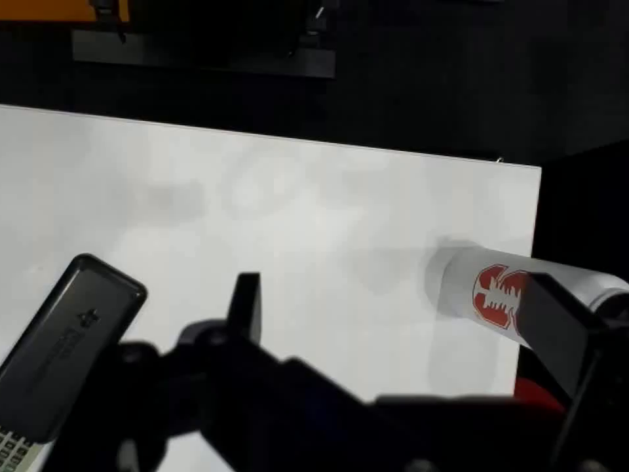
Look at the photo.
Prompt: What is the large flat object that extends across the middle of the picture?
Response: It is a white tabletop.

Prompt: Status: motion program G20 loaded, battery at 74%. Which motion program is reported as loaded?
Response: The loaded motion program is G20.

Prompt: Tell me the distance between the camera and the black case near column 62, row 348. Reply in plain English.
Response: Roughly 491mm from the viewpoint.

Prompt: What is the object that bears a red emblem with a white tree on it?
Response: It is a white cylindrical drink container, such as a bottle or can.

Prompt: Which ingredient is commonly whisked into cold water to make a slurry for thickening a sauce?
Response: Cornstarch

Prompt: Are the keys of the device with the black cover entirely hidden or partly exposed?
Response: The keys are partly exposed.

